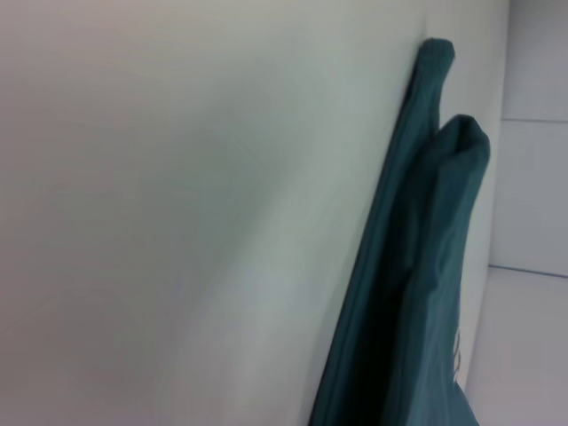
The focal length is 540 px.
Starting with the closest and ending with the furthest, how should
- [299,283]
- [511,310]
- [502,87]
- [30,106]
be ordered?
[30,106] → [299,283] → [502,87] → [511,310]

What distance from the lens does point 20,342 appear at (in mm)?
77

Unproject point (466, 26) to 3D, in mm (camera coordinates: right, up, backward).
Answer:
(156, 158, -451)

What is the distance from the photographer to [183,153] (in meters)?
0.105

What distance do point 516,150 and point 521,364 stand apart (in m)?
0.405

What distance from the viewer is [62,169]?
0.080 metres

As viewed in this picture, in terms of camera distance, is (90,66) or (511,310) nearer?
(90,66)

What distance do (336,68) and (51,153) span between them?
12.2 centimetres

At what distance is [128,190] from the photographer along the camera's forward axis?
92mm

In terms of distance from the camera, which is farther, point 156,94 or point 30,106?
point 156,94

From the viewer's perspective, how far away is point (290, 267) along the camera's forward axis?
0.164 m

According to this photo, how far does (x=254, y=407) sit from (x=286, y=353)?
0.022 meters

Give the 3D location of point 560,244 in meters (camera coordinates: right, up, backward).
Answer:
(0.573, -0.057, -1.108)

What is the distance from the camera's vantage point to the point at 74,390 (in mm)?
88

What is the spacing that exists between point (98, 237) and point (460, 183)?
21.8 cm

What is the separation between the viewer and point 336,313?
214 millimetres

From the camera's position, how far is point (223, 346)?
13.2 centimetres

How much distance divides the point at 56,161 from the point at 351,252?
16.1cm

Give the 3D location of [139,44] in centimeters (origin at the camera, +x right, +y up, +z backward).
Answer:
(-2.3, 2.9, -9.1)

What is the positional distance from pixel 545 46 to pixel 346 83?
828 millimetres

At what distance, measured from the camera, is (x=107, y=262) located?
89 millimetres

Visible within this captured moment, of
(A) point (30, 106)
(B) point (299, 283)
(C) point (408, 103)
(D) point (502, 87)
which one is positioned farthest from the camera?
(D) point (502, 87)
